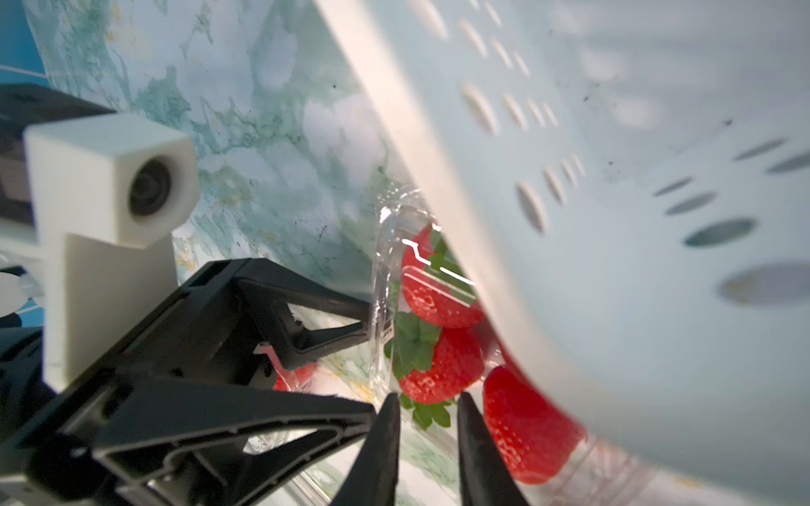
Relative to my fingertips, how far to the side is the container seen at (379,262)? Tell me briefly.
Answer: Maybe 0.020 m left.
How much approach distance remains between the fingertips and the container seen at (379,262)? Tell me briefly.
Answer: 0.068 m more.
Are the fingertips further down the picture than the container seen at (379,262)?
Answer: Yes.
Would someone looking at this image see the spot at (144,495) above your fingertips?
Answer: No.
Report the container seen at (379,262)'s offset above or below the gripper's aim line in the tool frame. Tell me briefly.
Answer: Move 0.015 m up.
